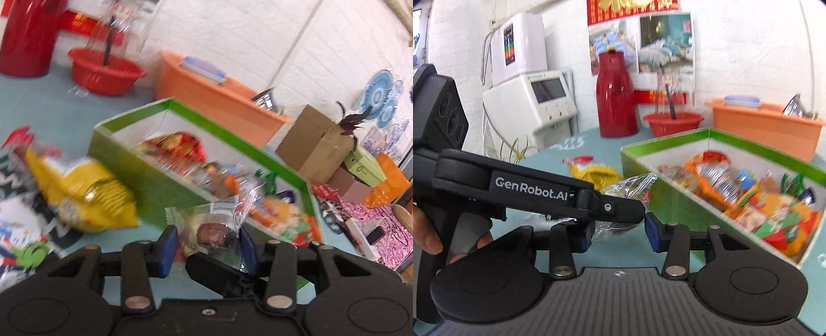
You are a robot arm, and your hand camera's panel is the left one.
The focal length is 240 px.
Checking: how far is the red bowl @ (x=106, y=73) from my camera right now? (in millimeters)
397
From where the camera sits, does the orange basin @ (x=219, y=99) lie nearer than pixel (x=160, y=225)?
No
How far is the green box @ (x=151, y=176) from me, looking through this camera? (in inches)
8.5
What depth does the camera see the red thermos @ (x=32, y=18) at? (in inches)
11.8
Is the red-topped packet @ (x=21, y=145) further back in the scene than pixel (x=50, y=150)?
No
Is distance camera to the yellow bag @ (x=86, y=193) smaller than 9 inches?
Yes
